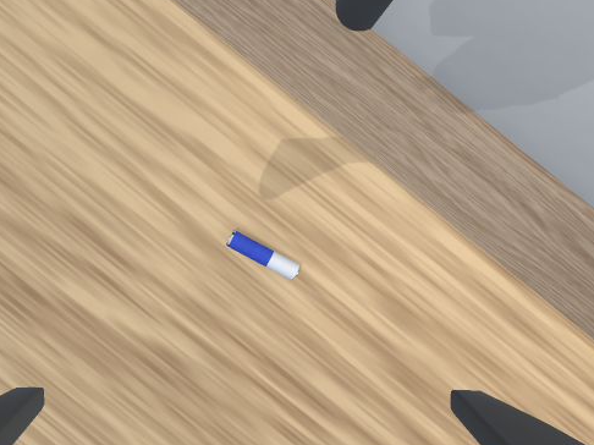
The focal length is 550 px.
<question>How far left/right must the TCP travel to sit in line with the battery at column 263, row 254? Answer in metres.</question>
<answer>right: 0.011 m</answer>
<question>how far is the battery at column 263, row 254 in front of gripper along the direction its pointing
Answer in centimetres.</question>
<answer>19.4 cm</answer>
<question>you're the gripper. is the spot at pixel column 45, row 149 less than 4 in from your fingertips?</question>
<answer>no</answer>
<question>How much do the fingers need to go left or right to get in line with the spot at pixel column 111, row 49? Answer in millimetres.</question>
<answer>left: 78 mm</answer>
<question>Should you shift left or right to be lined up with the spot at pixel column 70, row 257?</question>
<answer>left</answer>
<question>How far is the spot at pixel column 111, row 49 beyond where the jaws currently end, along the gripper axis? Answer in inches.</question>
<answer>8.2 in</answer>
